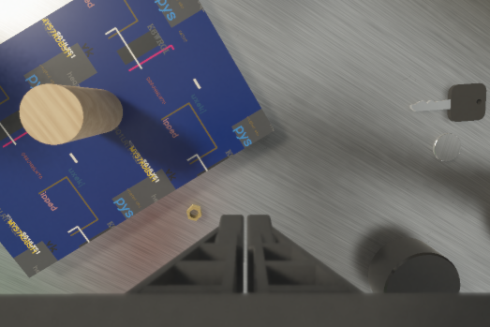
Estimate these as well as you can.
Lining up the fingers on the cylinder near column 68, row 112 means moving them 3.2 in to the left and 1.8 in up.
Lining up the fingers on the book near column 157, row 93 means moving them 2.2 in to the left and 2.2 in up.
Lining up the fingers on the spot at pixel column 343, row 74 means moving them 2.7 in to the right and 2.8 in up.
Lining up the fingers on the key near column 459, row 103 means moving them 6.2 in to the right and 2.0 in up.
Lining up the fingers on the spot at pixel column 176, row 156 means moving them 1.8 in to the left and 0.6 in up.
